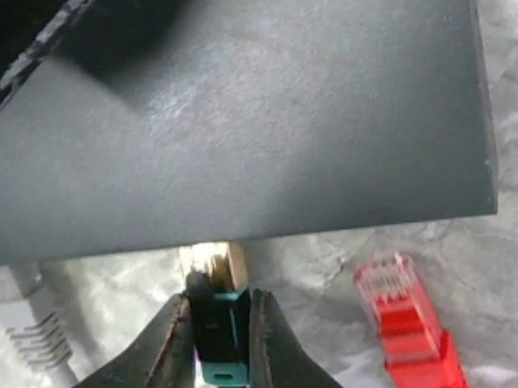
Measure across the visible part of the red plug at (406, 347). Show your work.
Actual size ≈ 1.4 cm
Opposite edges: (385, 355), (447, 333)
Size in the image = √((447 - 385)² + (355 - 333)²) = 66 px
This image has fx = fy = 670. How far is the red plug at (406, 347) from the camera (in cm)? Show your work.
Distance from the camera = focal length · actual size / size in the image = 670 · 1.4 / 66 = 14.2 cm
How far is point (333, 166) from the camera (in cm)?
11.1
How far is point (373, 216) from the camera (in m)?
0.11
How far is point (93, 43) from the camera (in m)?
0.11
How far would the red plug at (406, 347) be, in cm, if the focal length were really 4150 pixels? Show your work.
Distance from the camera = focal length · actual size / size in the image = 4150 · 1.4 / 66 = 88.0 cm
